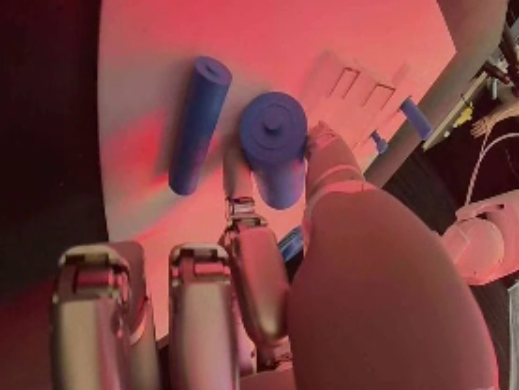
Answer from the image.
Prompt: What's the end-to-end length of the blue cylinder near [197, 120] in inches? Return JSON.
Response: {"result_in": 1.9}

Prompt: What's the z-distance of the blue cylinder near [197, 120] from the camera in inches? Return JSON.
Response: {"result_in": 3.3}

